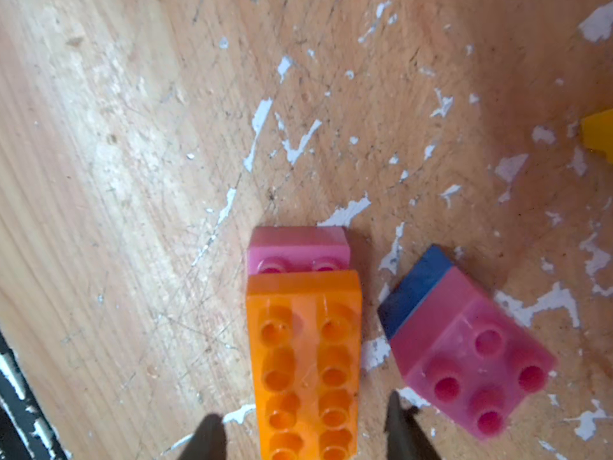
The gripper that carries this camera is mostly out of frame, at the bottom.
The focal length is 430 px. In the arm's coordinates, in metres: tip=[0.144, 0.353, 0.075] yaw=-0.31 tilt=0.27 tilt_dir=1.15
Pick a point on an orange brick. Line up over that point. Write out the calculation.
Orange brick: pixel (304, 308)
Where the gripper would land: (308, 374)
Offset right in the picture ~ 0.000 m
Offset up in the picture ~ 0.018 m
Picture right, in the arm's axes = (cos(yaw), sin(yaw)) = (cos(-0.31), sin(-0.31)) = (0.952, -0.305)
Picture up, in the arm's axes = (-sin(yaw), cos(yaw)) = (0.305, 0.952)
Move = offset right * picture right + offset up * picture up = 0.000 * (0.952, -0.305) + 0.018 * (0.305, 0.952) = (0.005, 0.017) m
New position = tip + move = (0.144, 0.353) + (0.005, 0.017) = (0.149, 0.370) m
Distance to move = sqrt(0.005**2 + 0.017**2) = 0.018 m
Lined up before moving (within 0.02 m)? 0.018 < 0.02, so yes
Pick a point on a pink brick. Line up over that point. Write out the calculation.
Pink brick: pixel (475, 364)
Where the gripper would land: (308, 374)
Offset right in the picture ~ 0.047 m
Offset up in the picture ~ 0.002 m
Picture right, in the arm's axes = (cos(yaw), sin(yaw)) = (cos(-0.31), sin(-0.31)) = (0.952, -0.305)
Picture up, in the arm's axes = (-sin(yaw), cos(yaw)) = (0.305, 0.952)
Move = offset right * picture right + offset up * picture up = 0.047 * (0.952, -0.305) + 0.002 * (0.305, 0.952) = (0.045, -0.012) m
New position = tip + move = (0.144, 0.353) + (0.045, -0.012) = (0.189, 0.341) m
Distance to move = sqrt(0.045**2 + (-0.012)**2) = 0.047 m
Lined up before moving (within 0.02 m)? 0.047 >= 0.02, so no
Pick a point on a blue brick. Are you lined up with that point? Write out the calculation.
Blue brick: pixel (432, 266)
Where the gripper would land: (308, 374)
Offset right in the picture ~ 0.041 m
Offset up in the picture ~ 0.019 m
Picture right, in the arm's axes = (cos(yaw), sin(yaw)) = (cos(-0.31), sin(-0.31)) = (0.952, -0.305)
Picture up, in the arm's axes = (-sin(yaw), cos(yaw)) = (0.305, 0.952)
Move = offset right * picture right + offset up * picture up = 0.041 * (0.952, -0.305) + 0.019 * (0.305, 0.952) = (0.045, 0.006) m
New position = tip + move = (0.144, 0.353) + (0.045, 0.006) = (0.189, 0.359) m
Distance to move = sqrt(0.045**2 + 0.006**2) = 0.045 m
Lined up (within 0.02 m)? 0.045 >= 0.02, so no
